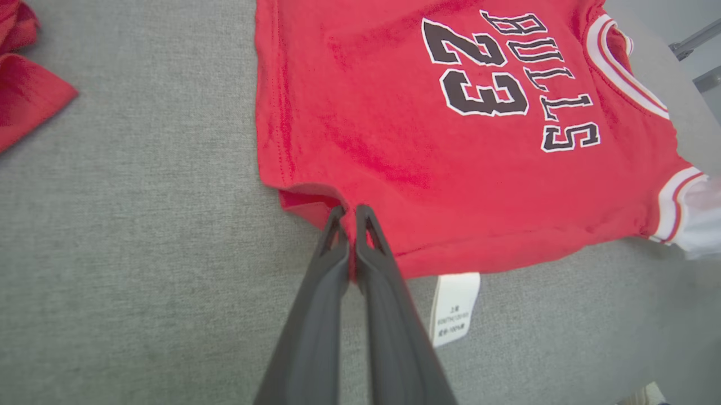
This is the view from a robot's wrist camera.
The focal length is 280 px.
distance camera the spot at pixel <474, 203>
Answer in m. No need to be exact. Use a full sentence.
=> The range from the camera to the spot at pixel <474, 203> is 0.19 m.
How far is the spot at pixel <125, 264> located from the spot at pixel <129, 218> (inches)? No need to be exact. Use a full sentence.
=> The 3D distance between the spot at pixel <125, 264> and the spot at pixel <129, 218> comes to 1 in.
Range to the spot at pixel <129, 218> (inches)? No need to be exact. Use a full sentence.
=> The camera is separated from the spot at pixel <129, 218> by 5 in.
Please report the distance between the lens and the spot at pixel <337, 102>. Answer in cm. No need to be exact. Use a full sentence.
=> The spot at pixel <337, 102> appears at a camera distance of 18 cm.
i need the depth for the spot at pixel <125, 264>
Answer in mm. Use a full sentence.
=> The spot at pixel <125, 264> sits 131 mm from the camera.
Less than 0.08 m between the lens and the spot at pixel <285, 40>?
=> No
